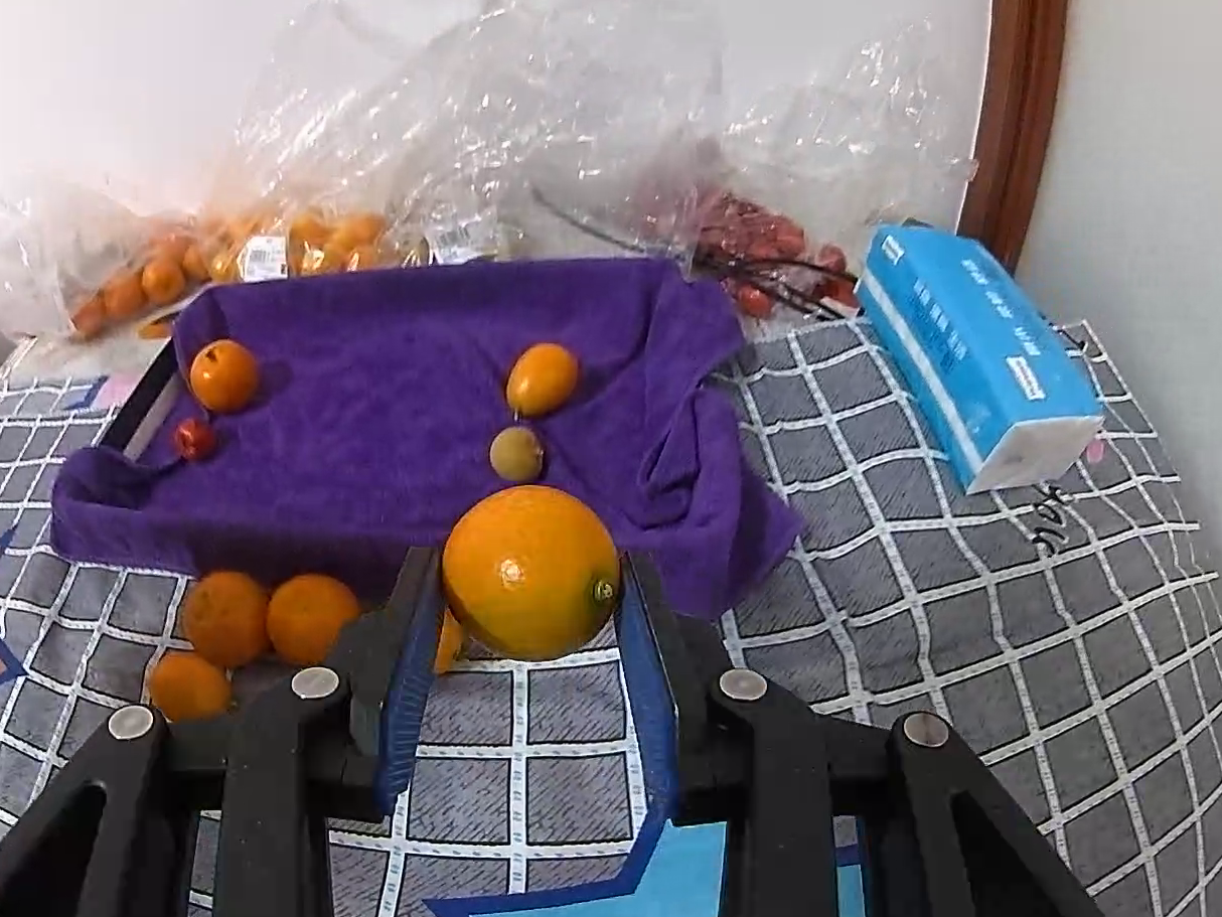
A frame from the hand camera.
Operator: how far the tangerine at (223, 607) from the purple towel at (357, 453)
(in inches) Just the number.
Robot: 4.5
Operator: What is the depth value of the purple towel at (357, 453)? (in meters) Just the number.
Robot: 0.312
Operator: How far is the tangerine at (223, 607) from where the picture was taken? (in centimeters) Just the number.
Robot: 22.1
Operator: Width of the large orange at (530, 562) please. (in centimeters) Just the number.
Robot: 3.1
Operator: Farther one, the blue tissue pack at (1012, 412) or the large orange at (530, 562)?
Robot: blue tissue pack
